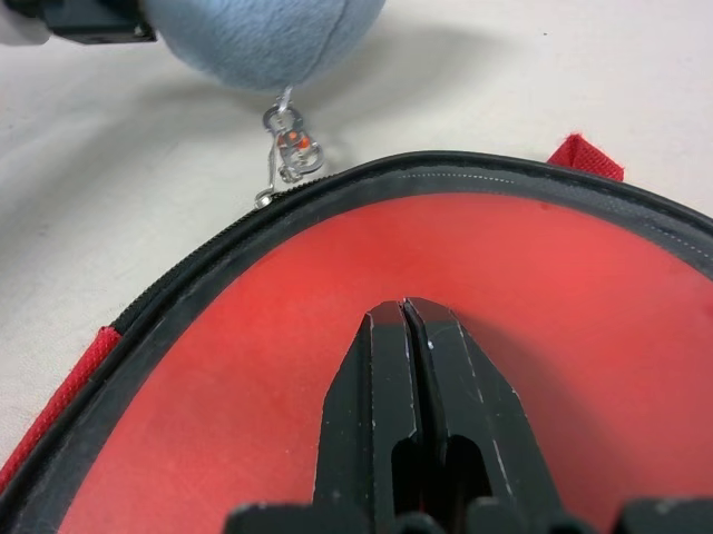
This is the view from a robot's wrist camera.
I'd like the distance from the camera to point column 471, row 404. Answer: The depth is 6.5 centimeters.
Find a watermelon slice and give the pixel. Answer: I don't see the watermelon slice anywhere in the frame.
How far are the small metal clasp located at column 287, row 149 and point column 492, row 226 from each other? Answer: They're about 8.1 centimeters apart.
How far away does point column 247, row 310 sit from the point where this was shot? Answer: Its depth is about 11.3 centimeters.
